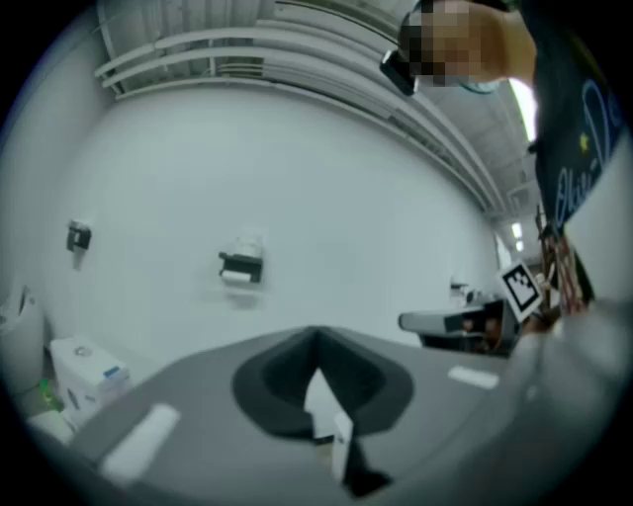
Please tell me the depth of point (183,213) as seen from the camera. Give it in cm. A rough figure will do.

55 cm

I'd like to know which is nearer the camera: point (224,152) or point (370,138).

point (224,152)

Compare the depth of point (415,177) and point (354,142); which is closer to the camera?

point (354,142)

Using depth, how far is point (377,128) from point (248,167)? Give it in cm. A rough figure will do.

140 cm

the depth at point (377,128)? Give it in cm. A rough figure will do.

123 cm

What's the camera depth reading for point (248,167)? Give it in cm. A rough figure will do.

70 cm

